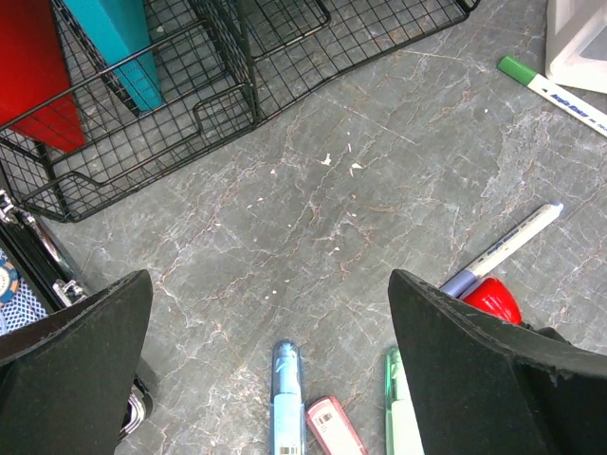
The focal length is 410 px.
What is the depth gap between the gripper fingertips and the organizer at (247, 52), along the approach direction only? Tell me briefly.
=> Roughly 17.2 cm ahead of the tips.
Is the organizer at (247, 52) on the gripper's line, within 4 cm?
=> yes
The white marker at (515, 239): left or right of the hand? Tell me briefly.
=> That's right.
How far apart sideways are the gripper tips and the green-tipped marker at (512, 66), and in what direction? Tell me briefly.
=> I'd say 20.7 cm right.
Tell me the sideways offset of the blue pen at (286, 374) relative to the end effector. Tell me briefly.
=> Roughly 1.1 cm right for the blue pen at (286, 374).
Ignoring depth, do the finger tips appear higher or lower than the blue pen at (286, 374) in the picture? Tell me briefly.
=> The finger tips are higher in the picture.
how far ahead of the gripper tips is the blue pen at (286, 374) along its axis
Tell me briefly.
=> Still 2.8 cm.
